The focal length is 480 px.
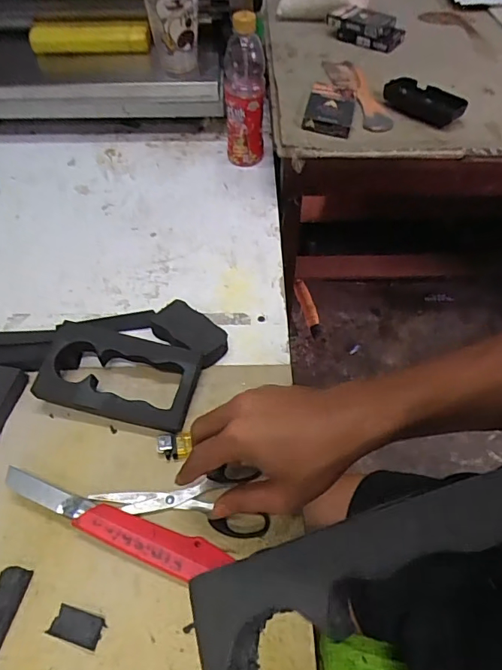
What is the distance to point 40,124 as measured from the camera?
826 mm

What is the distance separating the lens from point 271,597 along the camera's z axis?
0.157m

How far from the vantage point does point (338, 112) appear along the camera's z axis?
642 mm

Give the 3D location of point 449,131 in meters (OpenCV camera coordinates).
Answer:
(0.265, -0.271, 0.640)

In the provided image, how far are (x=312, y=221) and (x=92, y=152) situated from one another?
77.3 cm

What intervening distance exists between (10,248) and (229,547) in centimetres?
49.1

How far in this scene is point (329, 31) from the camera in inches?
35.62

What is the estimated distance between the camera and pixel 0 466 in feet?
1.439

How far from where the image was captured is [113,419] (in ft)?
1.520

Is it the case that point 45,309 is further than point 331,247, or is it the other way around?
point 331,247

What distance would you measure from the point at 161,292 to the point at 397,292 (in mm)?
1156

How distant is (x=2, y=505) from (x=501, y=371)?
42.1 cm

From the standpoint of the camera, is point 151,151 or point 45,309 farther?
point 151,151

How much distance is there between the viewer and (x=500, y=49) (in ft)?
2.688

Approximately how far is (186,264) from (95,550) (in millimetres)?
348

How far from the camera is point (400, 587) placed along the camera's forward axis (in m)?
0.140

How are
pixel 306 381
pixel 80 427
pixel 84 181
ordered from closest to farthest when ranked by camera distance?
pixel 80 427, pixel 84 181, pixel 306 381

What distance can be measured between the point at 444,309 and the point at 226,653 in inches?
59.85

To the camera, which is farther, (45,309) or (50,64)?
(50,64)

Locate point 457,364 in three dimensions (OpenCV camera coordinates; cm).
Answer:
(15.4, 2.2, 35.9)

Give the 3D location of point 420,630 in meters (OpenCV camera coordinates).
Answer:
(0.048, 0.083, 0.135)

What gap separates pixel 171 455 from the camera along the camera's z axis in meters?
0.436

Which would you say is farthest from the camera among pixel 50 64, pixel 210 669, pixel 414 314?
pixel 414 314
